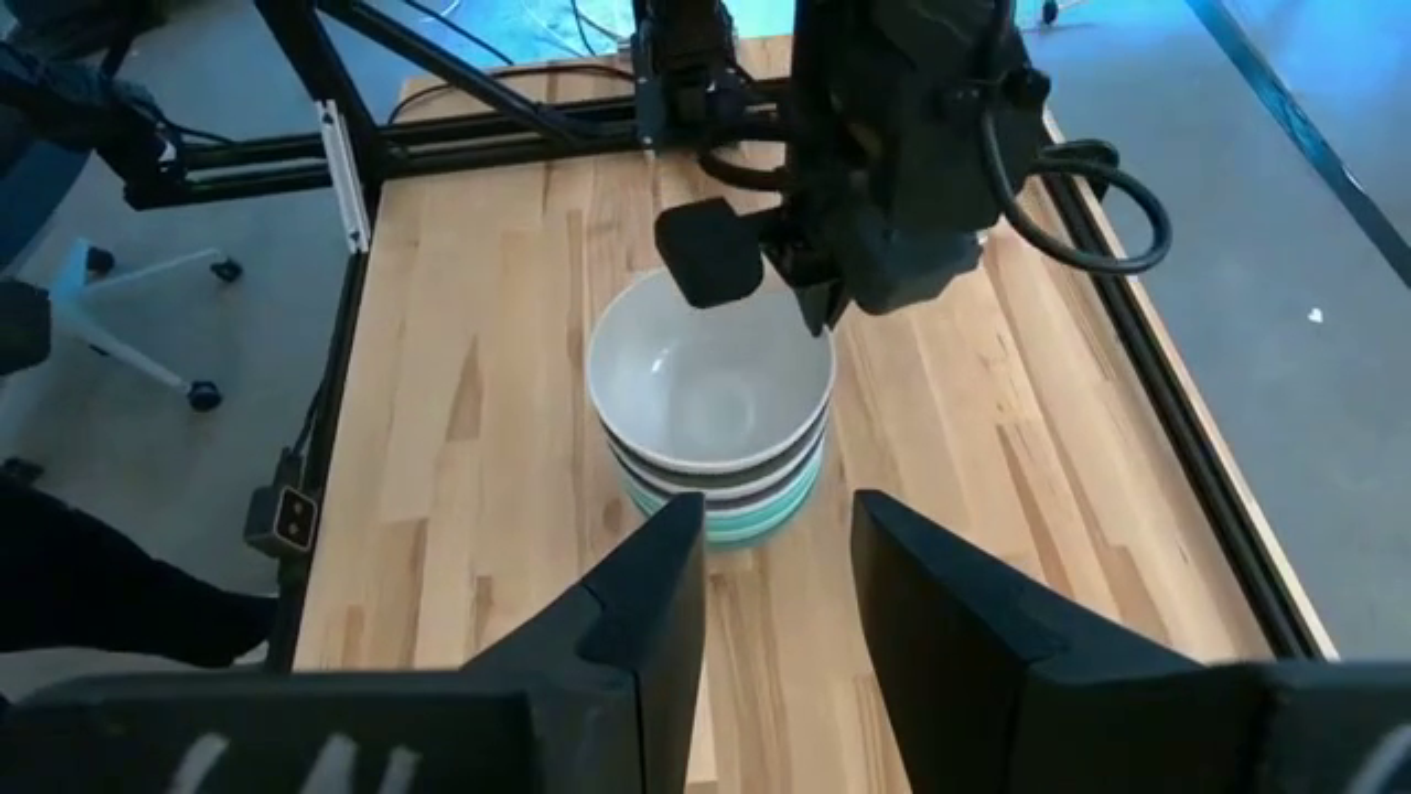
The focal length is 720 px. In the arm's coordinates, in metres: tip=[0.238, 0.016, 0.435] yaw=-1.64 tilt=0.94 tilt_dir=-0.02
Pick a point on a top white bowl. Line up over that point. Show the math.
Top white bowl: pixel (708, 378)
Going straight down, the gripper lands at: (779, 790)
Gap right in the picture ≈ -0.041 m
Gap up in the picture ≈ 0.252 m
Picture right, in the arm's axes = (cos(yaw), sin(yaw)) = (cos(-1.64), sin(-1.64)) = (-0.069, -0.998)
Picture up, in the arm's axes = (-sin(yaw), cos(yaw)) = (0.998, -0.069)
Move = gap right × picture right + gap up × picture up = -0.041 × (-0.069, -0.998) + 0.252 × (0.998, -0.069) = (0.254, 0.024) m
Goal = tip + move = (0.238, 0.016) + (0.254, 0.024) = (0.492, 0.040) m
Distance to move = √(0.254² + 0.024²) = 0.255 m
Lined up before moving (within 0.02 m)? 0.255 ≥ 0.02, so no
